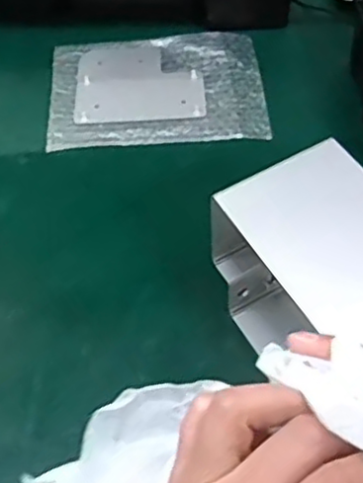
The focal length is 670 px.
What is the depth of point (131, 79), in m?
0.711
